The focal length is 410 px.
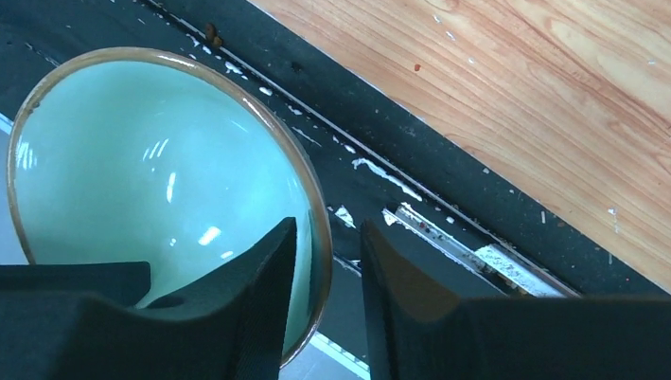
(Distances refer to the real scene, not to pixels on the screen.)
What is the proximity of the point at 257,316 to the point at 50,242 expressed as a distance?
121 millimetres

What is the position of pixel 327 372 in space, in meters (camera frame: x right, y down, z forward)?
(-0.005, 0.125, 0.285)

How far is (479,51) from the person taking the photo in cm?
20.2

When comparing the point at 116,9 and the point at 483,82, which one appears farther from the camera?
the point at 116,9

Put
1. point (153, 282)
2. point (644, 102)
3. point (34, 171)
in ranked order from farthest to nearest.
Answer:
point (644, 102) > point (153, 282) > point (34, 171)

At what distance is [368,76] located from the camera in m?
0.217

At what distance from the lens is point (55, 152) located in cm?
14.8

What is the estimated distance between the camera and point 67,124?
0.471 feet

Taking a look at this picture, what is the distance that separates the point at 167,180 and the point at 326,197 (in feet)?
0.330

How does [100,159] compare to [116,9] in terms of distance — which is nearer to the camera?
[100,159]

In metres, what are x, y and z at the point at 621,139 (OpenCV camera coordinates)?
(0.146, -0.026, 0.202)

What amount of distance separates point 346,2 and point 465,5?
0.060 meters

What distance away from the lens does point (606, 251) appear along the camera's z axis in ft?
0.791

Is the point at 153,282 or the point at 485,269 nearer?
the point at 153,282

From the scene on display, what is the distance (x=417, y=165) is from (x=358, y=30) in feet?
0.266

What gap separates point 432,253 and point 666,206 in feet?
0.408

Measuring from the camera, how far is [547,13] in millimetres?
190

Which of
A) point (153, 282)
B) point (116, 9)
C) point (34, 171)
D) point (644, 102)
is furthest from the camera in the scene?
point (116, 9)

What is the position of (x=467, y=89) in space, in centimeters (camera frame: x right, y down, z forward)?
(6.9, -5.2, 20.9)

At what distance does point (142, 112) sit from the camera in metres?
0.151

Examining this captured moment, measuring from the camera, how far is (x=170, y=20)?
23.2cm

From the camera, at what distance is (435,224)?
23.8cm
